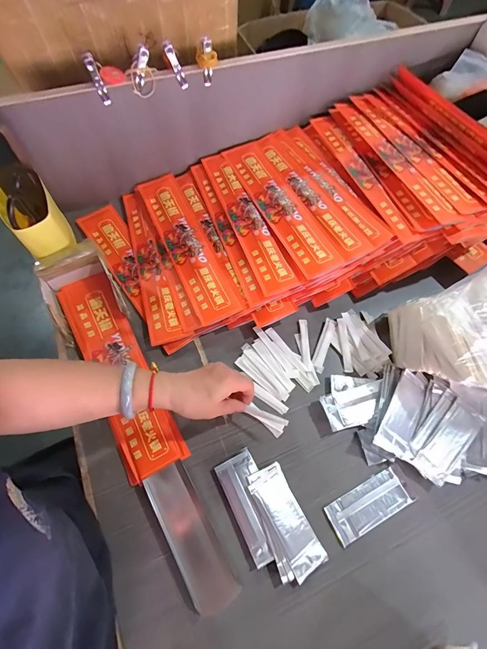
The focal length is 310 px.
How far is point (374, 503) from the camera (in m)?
0.41
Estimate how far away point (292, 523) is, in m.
0.40
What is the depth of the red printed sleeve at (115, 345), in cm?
47.4
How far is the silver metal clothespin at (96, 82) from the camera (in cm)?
45.8
